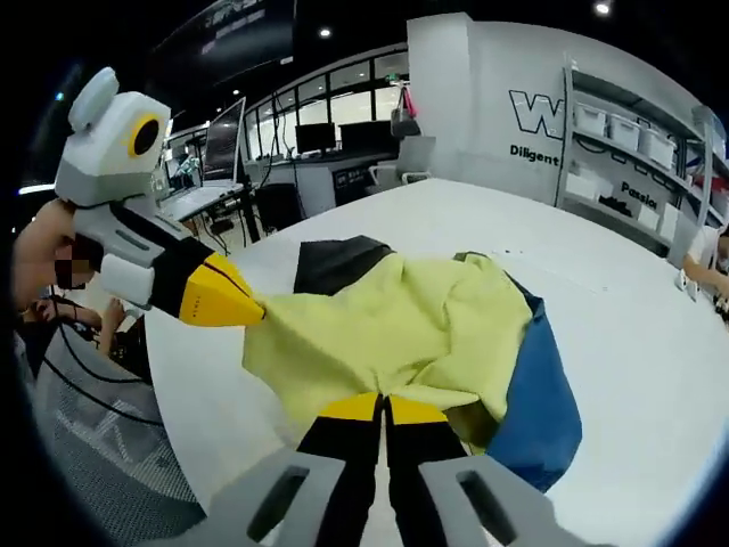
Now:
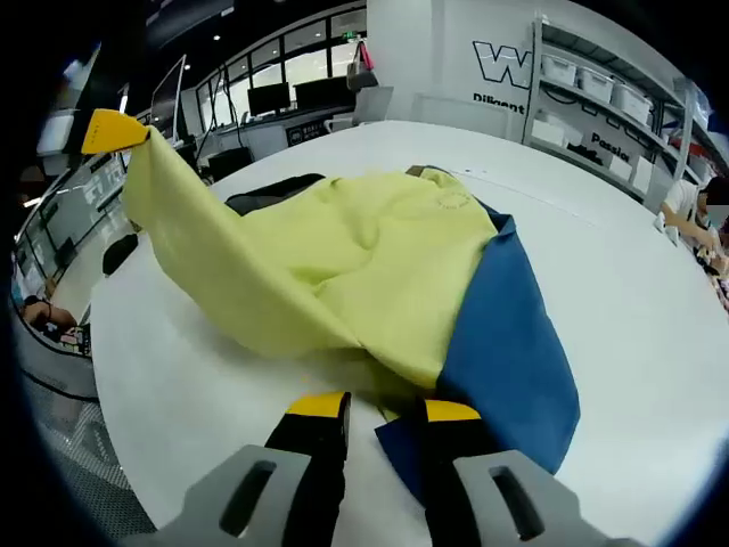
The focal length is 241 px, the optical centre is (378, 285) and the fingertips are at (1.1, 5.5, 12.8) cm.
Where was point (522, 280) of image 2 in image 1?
[549, 354]
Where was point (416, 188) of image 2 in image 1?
[465, 274]
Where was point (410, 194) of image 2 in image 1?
[462, 279]
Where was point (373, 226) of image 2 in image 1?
[442, 312]
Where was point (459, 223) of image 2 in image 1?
[504, 307]
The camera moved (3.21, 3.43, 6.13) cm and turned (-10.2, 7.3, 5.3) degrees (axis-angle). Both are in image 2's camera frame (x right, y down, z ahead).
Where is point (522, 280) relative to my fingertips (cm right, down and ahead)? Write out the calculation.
Match in image 1: (549, 354)
Lens distortion: too large to triangulate
Depth by eye ≈ 14.7 cm
Right of the camera ≈ 10.1 cm
Down from the camera ≈ -0.3 cm
Offset = (right, down, depth) − fingertips = (10.1, -0.3, 14.7) − (1.1, 5.5, 12.8) = (9.0, -5.8, 1.9) cm
If I closed now, would that point be between the fingertips? no
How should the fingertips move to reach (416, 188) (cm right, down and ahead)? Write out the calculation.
Match in image 1: (465, 274)
Lens distortion: too large to triangulate
Depth by eye ≈ 24.6 cm
Right of the camera ≈ 4.1 cm
Down from the camera ≈ -10.6 cm
Offset = (right, down, depth) − fingertips = (4.1, -10.6, 24.6) − (1.1, 5.5, 12.8) = (3.0, -16.1, 11.8) cm
If I closed now, would that point be between the fingertips? no
